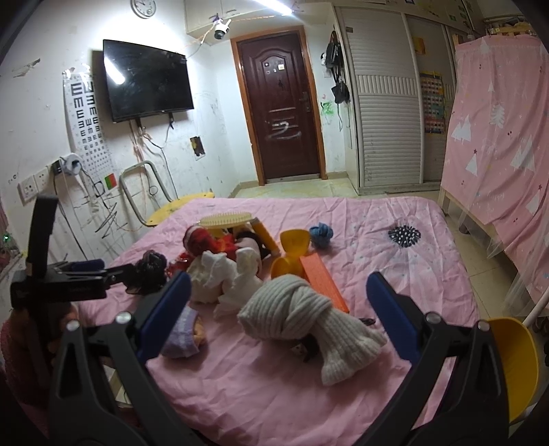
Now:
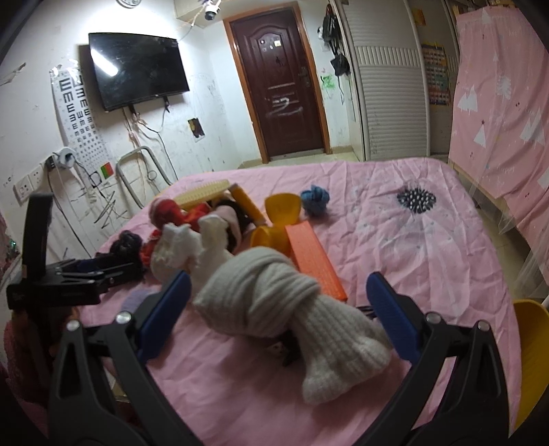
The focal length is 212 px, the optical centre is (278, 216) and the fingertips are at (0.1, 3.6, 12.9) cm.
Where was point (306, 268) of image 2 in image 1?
[318, 289]
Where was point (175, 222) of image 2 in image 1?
[211, 250]
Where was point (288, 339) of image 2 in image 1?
[308, 341]
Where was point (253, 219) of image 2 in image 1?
[270, 249]
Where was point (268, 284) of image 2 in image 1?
[300, 301]
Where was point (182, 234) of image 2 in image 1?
[220, 261]
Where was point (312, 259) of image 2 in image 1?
[322, 283]
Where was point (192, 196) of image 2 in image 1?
[211, 222]
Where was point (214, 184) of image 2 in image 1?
[233, 214]
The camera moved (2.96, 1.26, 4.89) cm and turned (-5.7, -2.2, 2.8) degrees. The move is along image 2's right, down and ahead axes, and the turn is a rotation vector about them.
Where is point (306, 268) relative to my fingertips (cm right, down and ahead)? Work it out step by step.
Same point in image 1: (318, 289)
Lens distortion: too large to triangulate
Depth by eye: about 15.0 cm
Right of the camera: about 2.1 cm
Down from the camera: about 3.8 cm
Offset = (right, down, depth) - fingertips = (2.1, 3.8, 15.0) - (0.1, 3.6, 12.9) = (2.0, 0.2, 2.1) cm
Between the fingers? no
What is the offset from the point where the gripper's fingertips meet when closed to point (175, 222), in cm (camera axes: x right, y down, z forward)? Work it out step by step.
Same point in image 1: (211, 250)
Lens distortion: too large to triangulate
Depth by eye: about 17.5 cm
Right of the camera: about -9.2 cm
Down from the camera: about 0.5 cm
Offset = (right, down, depth) - fingertips = (-9.2, 0.5, 17.5) - (0.1, 3.6, 12.9) = (-9.3, -3.1, 4.6) cm
Between the fingers? no
